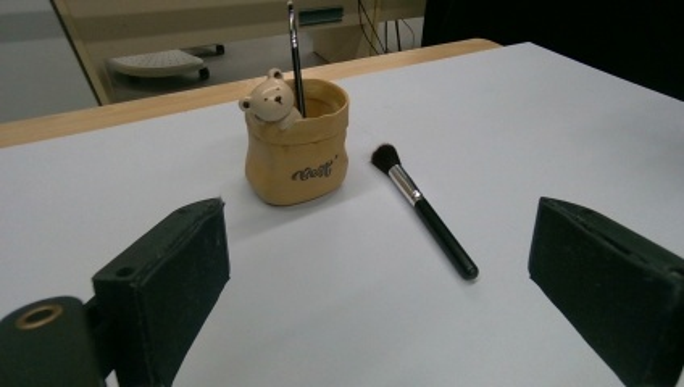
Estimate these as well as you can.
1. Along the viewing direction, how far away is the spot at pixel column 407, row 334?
Roughly 208 millimetres from the viewpoint.
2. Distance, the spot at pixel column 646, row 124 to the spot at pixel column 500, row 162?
That's roughly 227 millimetres.
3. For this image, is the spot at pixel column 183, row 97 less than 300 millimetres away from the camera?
No
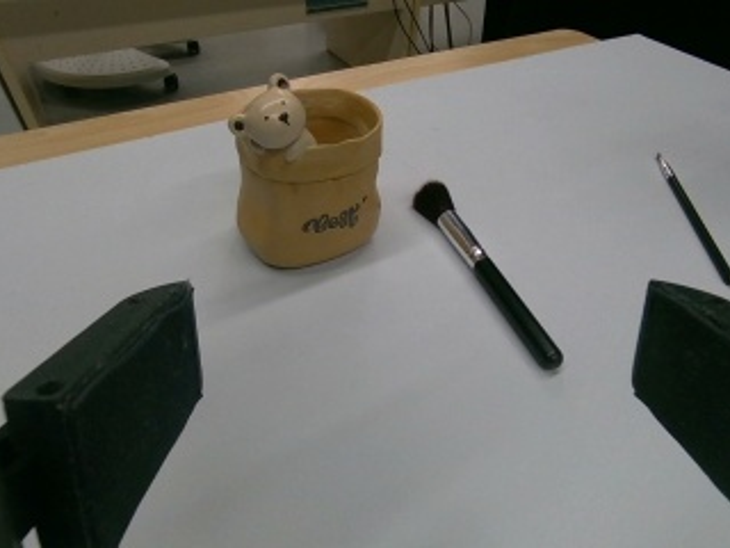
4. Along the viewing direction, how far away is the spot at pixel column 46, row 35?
Roughly 1173 millimetres from the viewpoint.
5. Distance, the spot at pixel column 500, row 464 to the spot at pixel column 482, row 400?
That's roughly 31 millimetres.
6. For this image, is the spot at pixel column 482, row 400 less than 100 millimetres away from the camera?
No
